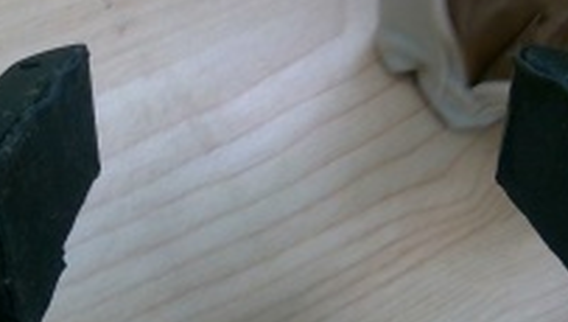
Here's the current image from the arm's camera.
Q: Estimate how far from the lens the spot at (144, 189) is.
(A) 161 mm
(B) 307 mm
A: (A) 161 mm
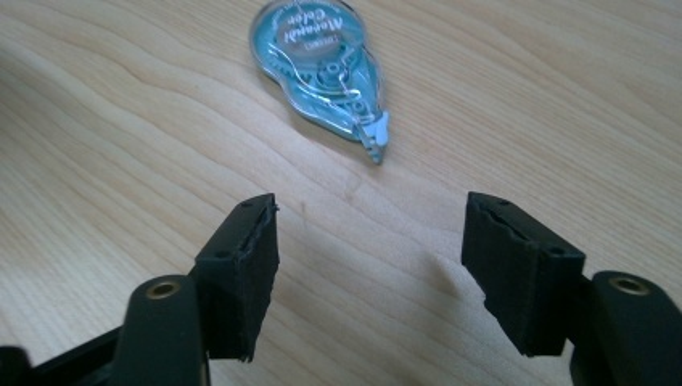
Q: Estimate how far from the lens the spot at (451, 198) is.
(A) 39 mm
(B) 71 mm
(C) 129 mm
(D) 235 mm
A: (C) 129 mm
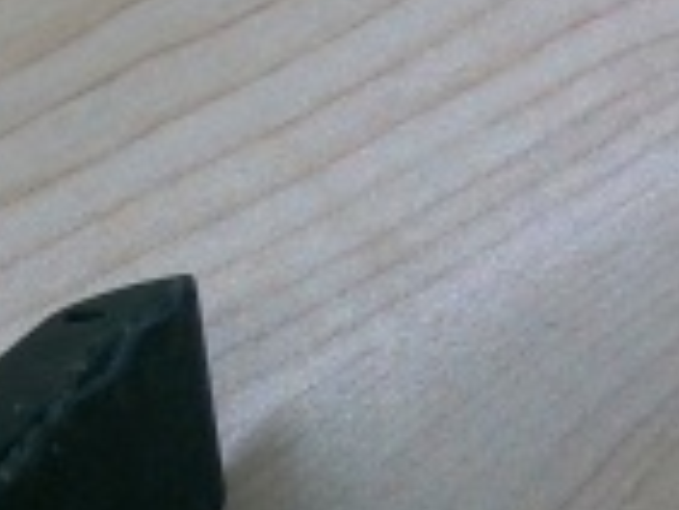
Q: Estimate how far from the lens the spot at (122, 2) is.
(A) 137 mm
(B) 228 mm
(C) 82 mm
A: (A) 137 mm
